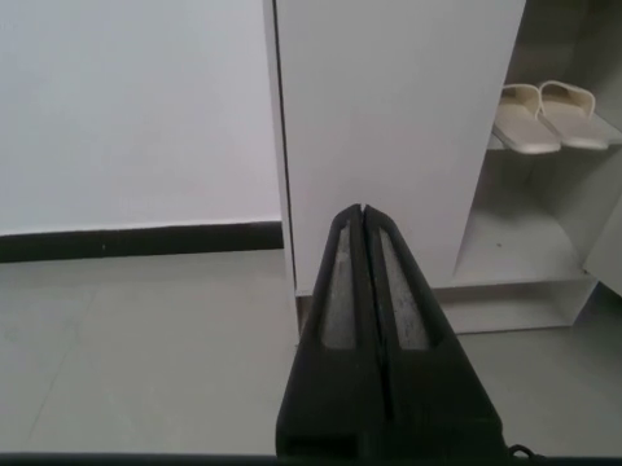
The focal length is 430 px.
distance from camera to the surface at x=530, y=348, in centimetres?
I'd say 83.4 cm.
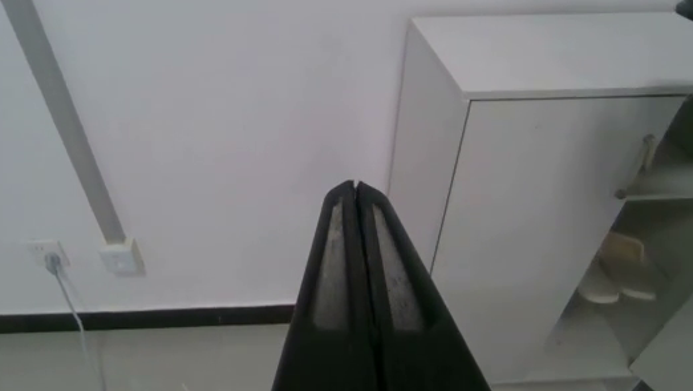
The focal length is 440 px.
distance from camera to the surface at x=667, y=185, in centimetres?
I'd say 80.1 cm.
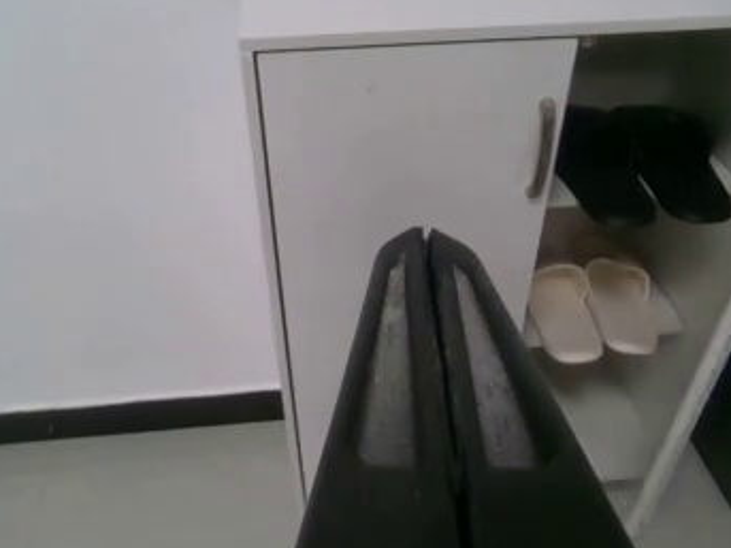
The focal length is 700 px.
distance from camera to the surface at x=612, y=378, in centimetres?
I'd say 120.6 cm.
